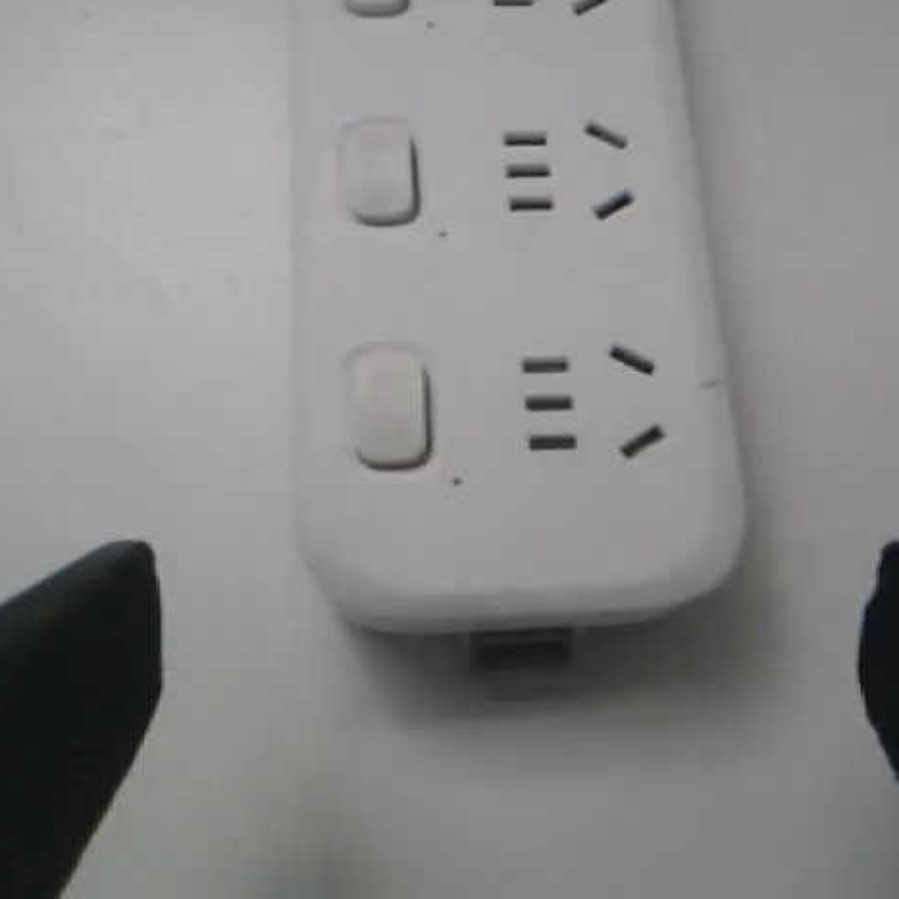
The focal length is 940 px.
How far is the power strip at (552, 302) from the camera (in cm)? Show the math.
Physical size: about 7.0 cm
Endpoints: (292, 304), (714, 302)
Apparent size = sqrt((714 - 292)^2 + (304 - 302)^2) = 422 px
Distance = focal length * physical size / apparent size = 940 * 7.0 / 422 = 15.6 cm
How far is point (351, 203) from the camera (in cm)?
15.9
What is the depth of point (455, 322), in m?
0.15
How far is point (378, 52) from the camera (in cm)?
16.9
